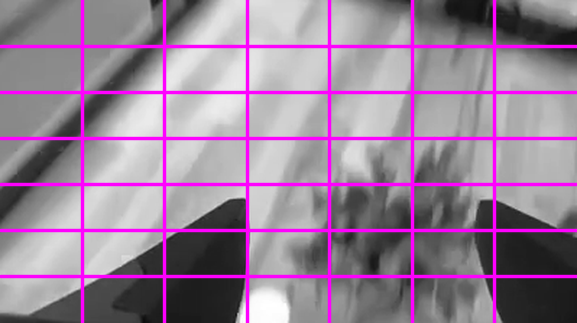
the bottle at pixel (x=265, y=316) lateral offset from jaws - Left 5.3 cm.
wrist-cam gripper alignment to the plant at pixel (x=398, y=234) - Right 4.6 cm; down 13.2 cm.
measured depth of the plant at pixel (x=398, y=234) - 35.1 cm.
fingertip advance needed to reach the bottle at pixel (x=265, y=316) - 18.5 cm.
